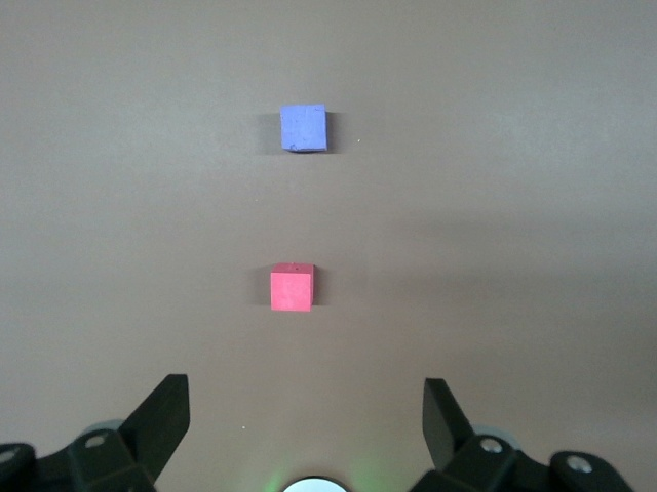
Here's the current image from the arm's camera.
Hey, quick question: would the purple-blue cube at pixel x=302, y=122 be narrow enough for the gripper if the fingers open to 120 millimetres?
Yes.
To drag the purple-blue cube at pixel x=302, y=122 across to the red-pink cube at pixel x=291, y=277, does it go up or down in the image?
Down.
